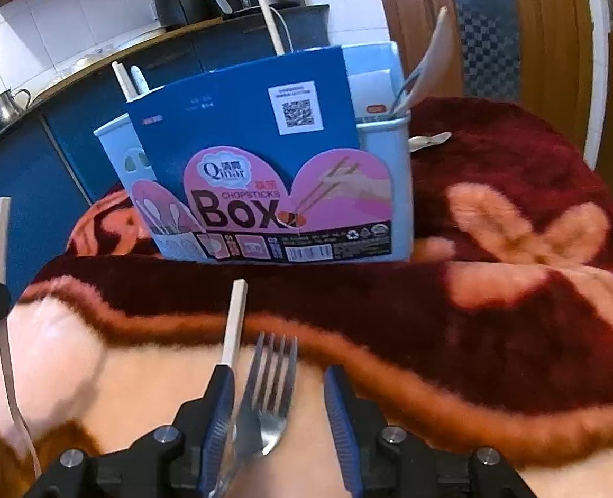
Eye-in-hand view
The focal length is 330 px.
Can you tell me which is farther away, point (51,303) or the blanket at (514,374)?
Looks like point (51,303).
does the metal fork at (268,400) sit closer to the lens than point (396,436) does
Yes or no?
No.
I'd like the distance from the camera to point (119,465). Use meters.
It's roughly 0.059 metres from the lens.
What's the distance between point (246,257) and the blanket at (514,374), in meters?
It comes to 0.164 metres.
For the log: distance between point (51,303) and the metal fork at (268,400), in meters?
Approximately 0.236 metres.
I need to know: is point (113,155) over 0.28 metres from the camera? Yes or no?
No.
